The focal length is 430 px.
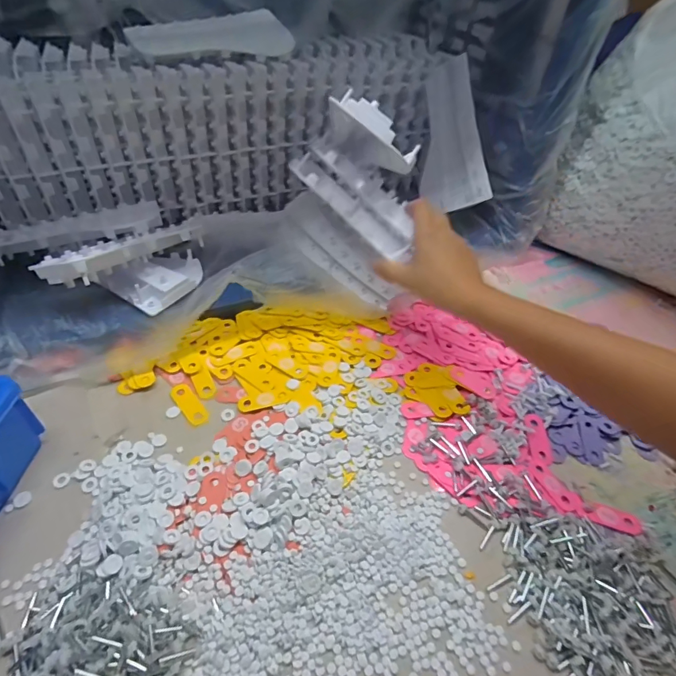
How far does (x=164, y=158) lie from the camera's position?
67.0 cm

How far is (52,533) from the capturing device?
404mm

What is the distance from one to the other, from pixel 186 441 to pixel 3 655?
0.215 meters

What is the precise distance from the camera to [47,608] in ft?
1.172

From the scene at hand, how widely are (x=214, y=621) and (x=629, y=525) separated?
40.2cm

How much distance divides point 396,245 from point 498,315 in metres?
0.173

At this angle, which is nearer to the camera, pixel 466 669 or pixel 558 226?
pixel 466 669

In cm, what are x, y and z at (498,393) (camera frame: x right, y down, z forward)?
(19.8, 6.9, 52.9)

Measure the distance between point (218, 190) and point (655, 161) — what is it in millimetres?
655

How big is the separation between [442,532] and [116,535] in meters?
0.303

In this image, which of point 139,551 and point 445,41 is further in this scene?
point 445,41

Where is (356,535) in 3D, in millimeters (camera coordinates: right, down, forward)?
(17, 186, 407)

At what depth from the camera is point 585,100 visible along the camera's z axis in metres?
0.700

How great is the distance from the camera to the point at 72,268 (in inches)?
19.44

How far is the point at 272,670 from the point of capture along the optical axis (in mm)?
338

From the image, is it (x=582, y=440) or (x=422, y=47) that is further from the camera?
(x=422, y=47)

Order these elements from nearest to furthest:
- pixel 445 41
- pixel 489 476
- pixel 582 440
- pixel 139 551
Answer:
pixel 139 551 < pixel 489 476 < pixel 582 440 < pixel 445 41

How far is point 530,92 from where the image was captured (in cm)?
63.7

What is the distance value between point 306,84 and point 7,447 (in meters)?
0.631

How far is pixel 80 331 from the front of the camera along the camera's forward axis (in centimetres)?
54.3

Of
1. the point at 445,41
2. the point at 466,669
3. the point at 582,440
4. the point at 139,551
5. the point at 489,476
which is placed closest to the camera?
the point at 466,669

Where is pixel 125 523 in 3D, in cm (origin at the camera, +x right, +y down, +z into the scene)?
(-19.6, 17.1, 39.8)

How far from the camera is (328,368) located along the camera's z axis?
21.38 inches
